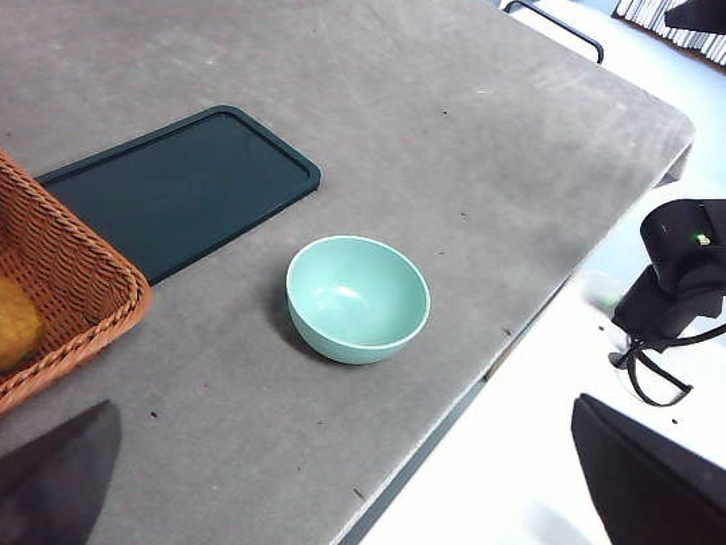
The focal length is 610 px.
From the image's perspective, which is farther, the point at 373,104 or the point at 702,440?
the point at 373,104

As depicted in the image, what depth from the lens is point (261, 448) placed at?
44.5cm

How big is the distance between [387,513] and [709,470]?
1.237ft

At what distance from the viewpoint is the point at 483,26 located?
3.359 feet

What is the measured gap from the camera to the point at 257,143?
681 millimetres

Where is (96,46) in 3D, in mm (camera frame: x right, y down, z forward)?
(-327, -277, 742)

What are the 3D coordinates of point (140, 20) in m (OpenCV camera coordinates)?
(-0.294, -0.333, 0.803)

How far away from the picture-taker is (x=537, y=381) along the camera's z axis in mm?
543

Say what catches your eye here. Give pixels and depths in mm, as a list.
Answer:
- wrists (686,256): 519 mm

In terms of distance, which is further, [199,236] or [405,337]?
[199,236]

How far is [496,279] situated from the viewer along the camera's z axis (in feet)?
2.044

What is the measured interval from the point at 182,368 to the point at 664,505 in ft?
1.399

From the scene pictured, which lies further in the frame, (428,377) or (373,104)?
(373,104)

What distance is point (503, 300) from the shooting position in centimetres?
60.4

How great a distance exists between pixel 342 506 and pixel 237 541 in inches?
2.96

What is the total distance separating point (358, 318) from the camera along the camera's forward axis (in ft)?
1.771

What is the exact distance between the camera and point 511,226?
68.4cm

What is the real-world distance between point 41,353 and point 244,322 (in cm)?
15.4
